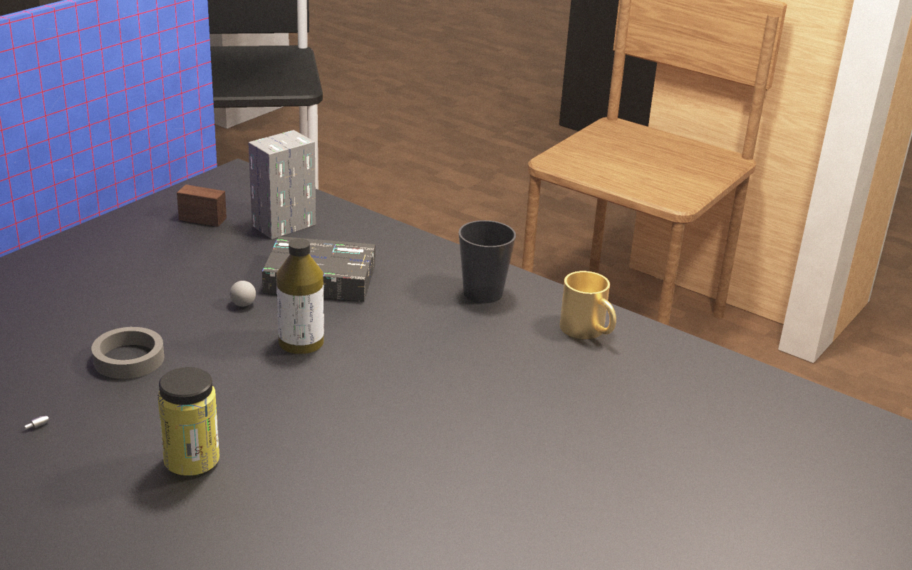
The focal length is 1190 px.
the box at [282, 183] observed depth (m) ... 2.00
d(the ball at [242, 293], the box at [282, 183]) (m) ... 0.26
depth of the ball at [242, 293] (m) ... 1.82
point [757, 299] depth value (m) ... 3.17
point [680, 140] camera depth (m) ... 3.03
distance from point [310, 285] to point [420, 50] (m) ... 3.38
distance from camera to point [420, 50] (m) ... 4.92
